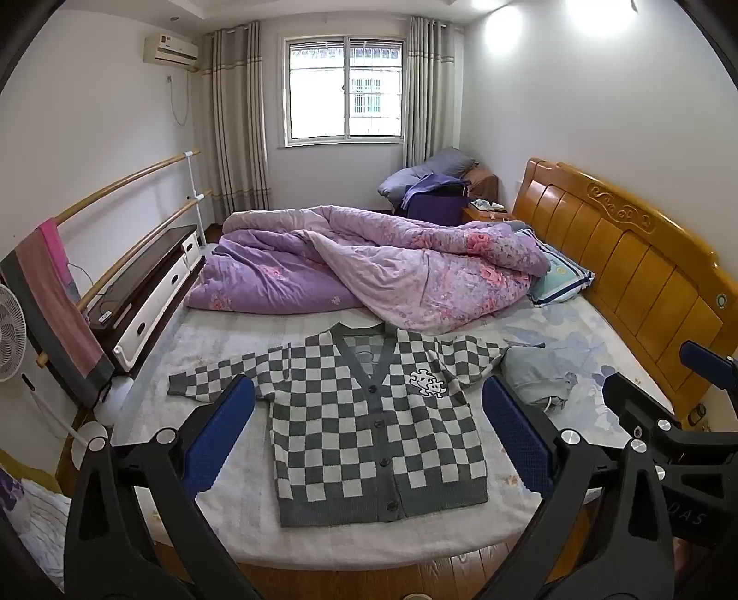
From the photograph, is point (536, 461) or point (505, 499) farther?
point (505, 499)

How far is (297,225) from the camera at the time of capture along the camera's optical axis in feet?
4.951

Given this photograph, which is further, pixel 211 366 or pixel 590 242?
pixel 590 242

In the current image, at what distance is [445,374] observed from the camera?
0.855 meters

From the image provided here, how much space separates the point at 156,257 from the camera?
175.2 cm

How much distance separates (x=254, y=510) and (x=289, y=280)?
88.8 cm

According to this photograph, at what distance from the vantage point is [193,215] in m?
2.470

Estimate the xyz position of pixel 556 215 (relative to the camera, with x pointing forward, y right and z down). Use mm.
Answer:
(1407, 1161, -498)

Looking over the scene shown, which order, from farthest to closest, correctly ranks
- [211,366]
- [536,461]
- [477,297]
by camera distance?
[477,297]
[211,366]
[536,461]

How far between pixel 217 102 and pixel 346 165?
5.805ft

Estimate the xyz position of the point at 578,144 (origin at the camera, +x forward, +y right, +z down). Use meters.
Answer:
(1.190, 1.303, -0.939)

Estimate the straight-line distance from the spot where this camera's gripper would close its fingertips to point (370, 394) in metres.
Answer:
0.712

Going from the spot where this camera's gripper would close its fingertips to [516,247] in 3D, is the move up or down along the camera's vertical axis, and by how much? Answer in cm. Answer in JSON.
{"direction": "up", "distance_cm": 24.3}

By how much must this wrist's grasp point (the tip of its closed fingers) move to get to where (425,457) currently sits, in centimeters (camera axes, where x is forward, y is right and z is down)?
(49.5, 14.7, 37.1)

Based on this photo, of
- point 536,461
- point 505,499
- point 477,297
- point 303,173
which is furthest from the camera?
point 303,173

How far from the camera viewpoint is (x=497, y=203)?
2220 mm

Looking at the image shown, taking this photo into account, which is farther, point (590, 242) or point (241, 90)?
point (241, 90)

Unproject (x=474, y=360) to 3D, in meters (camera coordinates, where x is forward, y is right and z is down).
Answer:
(0.887, 0.360, 0.214)

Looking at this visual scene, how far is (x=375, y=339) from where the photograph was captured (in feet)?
3.290

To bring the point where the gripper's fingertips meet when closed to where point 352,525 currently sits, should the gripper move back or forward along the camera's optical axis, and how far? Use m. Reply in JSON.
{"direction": "forward", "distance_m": 0.360}

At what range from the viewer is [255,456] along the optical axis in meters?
0.621

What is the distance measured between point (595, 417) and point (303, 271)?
1291 mm

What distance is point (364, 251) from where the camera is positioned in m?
1.238

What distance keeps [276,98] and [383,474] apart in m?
3.478

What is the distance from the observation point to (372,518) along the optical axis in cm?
50.1

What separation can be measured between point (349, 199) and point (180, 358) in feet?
9.486

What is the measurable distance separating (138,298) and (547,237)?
272.7 cm
